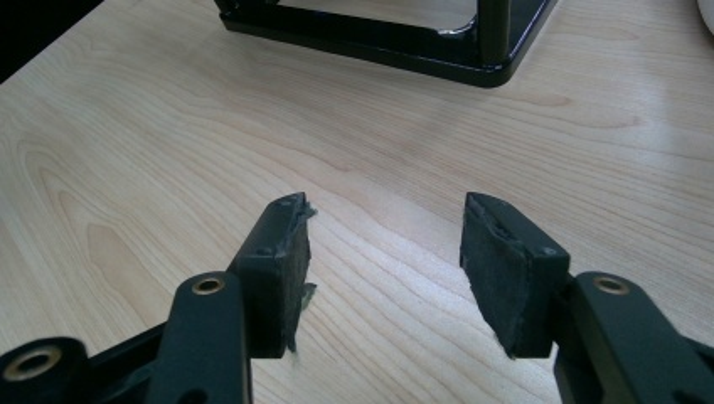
Query: Which sits in front relative to the camera, point (667,101) or point (561,312)?
Result: point (561,312)
Query: How far away from the viewer does point (612,93) sit (mm)?
Result: around 193mm
Query: Distance of point (674,21) from the lens (mm)?
Result: around 205mm
Query: Okay, point (123,297) versus point (460,275): which one's closer to the camera?
Result: point (460,275)
Query: For this image, determine the depth of point (687,147). Measure in mm.
Result: around 168mm
